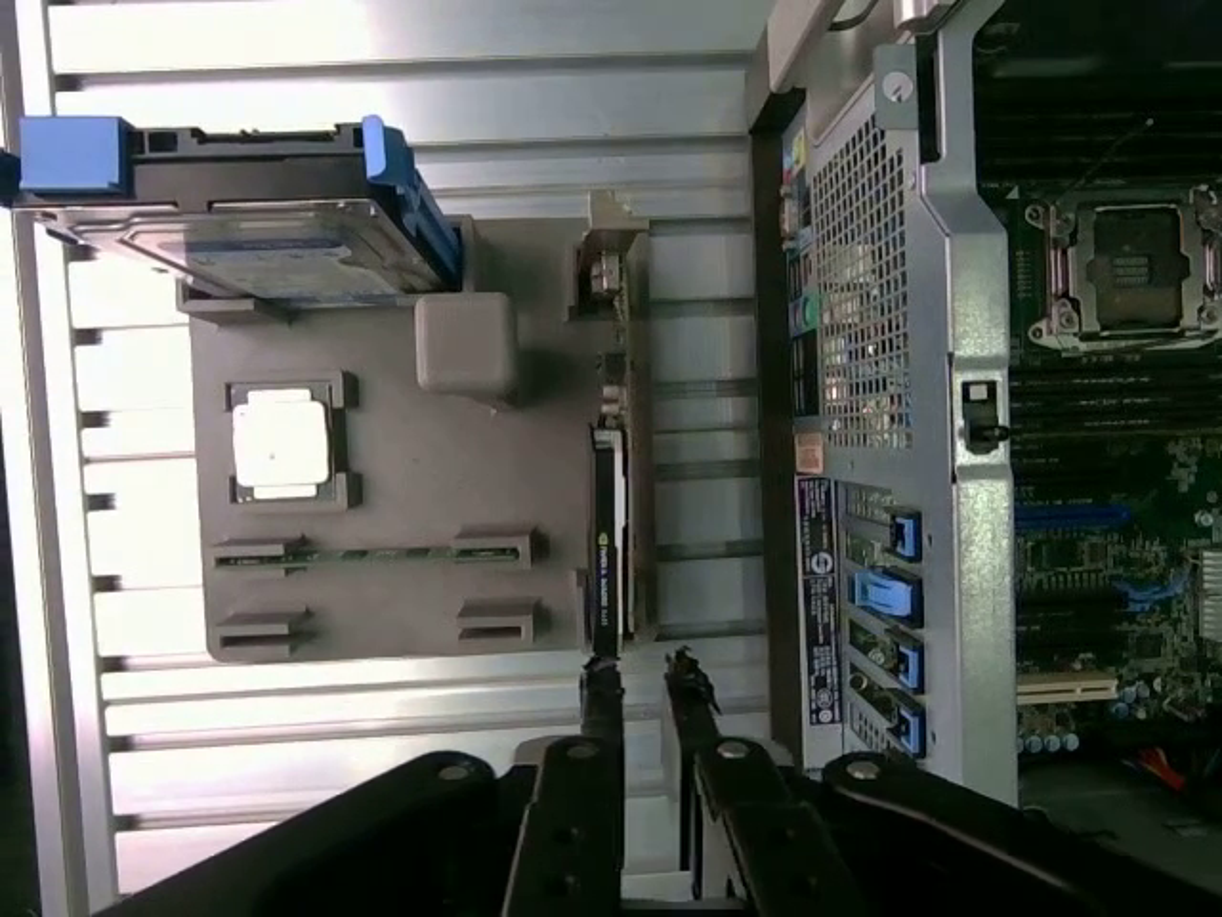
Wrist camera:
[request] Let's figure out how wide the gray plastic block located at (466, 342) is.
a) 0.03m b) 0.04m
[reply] a) 0.03m
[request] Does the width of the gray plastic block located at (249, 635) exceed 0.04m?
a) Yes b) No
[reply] b) No
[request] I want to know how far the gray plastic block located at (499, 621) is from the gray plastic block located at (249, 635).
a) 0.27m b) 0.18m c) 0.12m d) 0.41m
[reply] c) 0.12m
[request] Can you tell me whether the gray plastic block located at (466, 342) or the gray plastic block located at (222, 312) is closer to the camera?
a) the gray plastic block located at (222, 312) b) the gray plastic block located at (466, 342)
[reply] b) the gray plastic block located at (466, 342)
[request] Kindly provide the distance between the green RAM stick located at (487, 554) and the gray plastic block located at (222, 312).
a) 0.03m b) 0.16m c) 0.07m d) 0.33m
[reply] b) 0.16m
